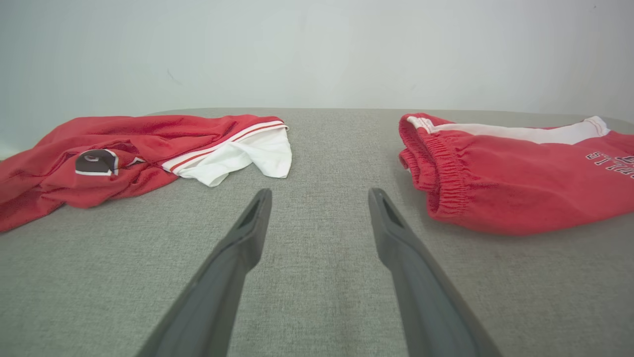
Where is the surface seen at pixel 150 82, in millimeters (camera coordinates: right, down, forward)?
(-407, -262, 563)

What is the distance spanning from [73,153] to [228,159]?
0.476ft

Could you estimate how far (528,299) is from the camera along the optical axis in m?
0.169

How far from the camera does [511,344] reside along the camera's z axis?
0.488 ft

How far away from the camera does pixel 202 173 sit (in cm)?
24.6

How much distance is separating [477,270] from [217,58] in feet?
2.048

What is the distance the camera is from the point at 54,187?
0.702 feet

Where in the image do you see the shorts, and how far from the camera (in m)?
(520, 184), 0.188 m

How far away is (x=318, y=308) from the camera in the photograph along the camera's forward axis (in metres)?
0.164

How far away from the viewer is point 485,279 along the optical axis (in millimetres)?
179

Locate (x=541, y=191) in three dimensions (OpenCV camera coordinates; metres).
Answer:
(0.178, 0.002, 0.183)

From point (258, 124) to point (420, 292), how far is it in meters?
0.297

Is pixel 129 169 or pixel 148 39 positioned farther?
pixel 148 39

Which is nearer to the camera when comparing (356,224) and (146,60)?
(356,224)

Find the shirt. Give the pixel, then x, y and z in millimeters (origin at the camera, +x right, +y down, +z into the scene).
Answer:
[148, 148], at (-173, -42, 238)

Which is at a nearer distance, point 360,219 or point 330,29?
point 360,219

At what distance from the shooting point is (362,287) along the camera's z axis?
0.569 feet

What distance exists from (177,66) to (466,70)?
27.18 inches

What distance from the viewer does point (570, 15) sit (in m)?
0.491
